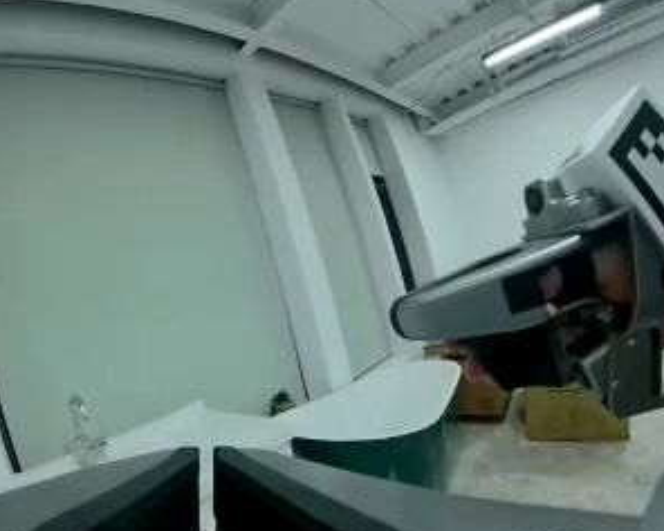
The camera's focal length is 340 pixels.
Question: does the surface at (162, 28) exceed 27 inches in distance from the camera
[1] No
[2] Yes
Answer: [2] Yes

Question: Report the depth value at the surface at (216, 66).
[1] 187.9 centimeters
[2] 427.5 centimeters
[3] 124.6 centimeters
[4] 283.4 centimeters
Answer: [1] 187.9 centimeters

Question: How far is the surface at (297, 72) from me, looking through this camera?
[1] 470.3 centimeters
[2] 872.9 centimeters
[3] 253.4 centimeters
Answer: [3] 253.4 centimeters

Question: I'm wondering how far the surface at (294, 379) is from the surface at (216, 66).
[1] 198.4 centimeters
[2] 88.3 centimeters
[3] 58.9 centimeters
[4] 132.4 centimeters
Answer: [1] 198.4 centimeters

